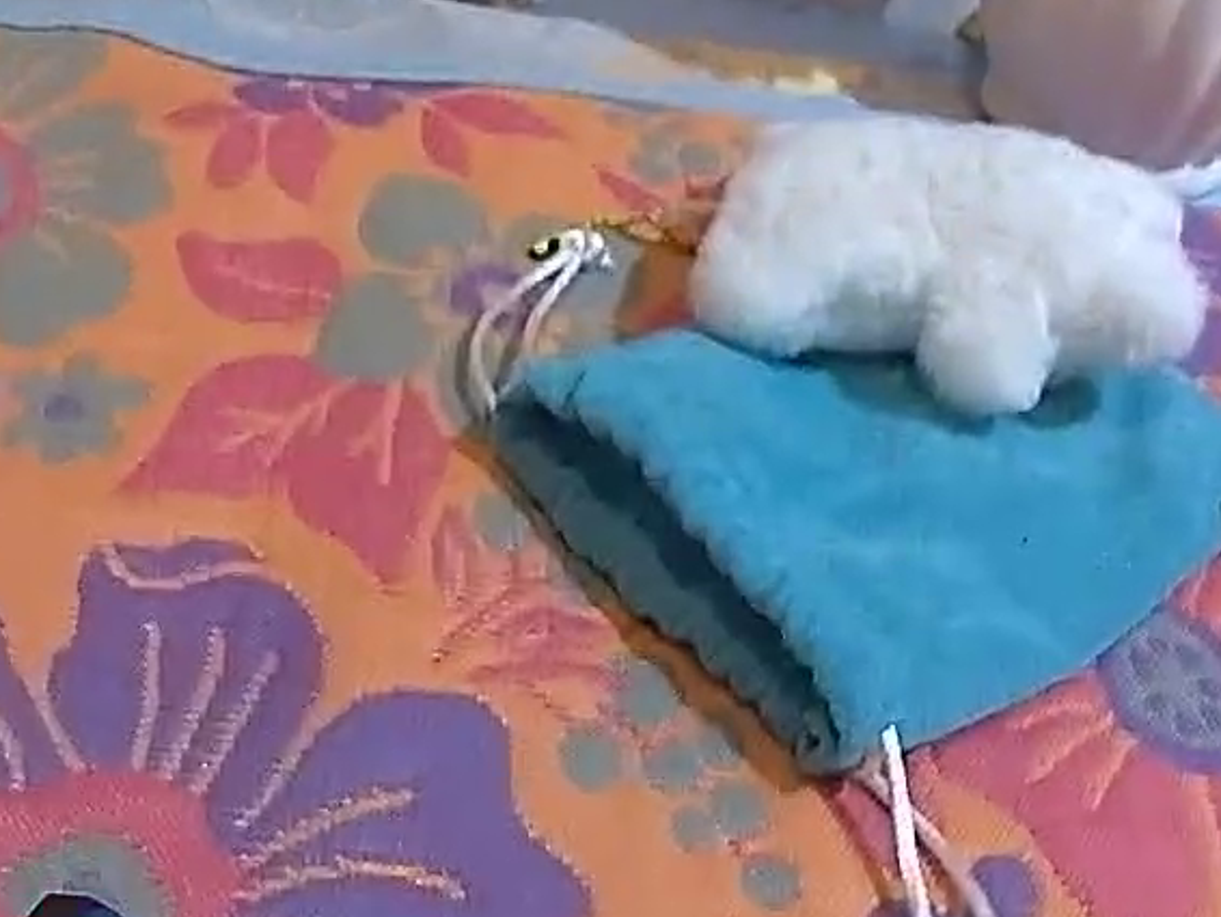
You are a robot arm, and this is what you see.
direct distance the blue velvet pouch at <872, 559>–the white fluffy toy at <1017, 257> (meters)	0.066
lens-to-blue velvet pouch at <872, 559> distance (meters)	0.189
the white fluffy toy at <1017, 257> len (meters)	0.088
